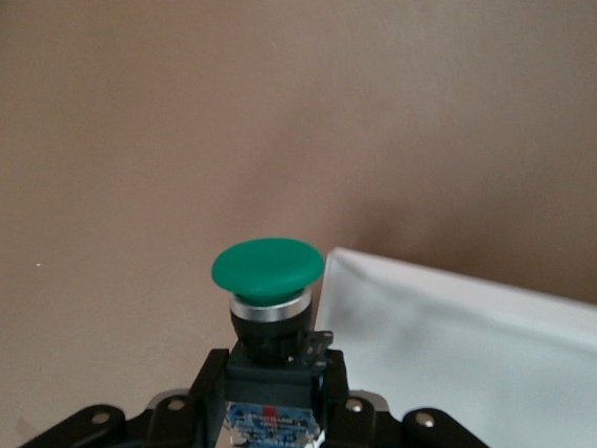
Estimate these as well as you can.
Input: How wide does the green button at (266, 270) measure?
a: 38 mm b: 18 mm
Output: a
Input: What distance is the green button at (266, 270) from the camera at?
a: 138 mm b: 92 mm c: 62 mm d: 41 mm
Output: a
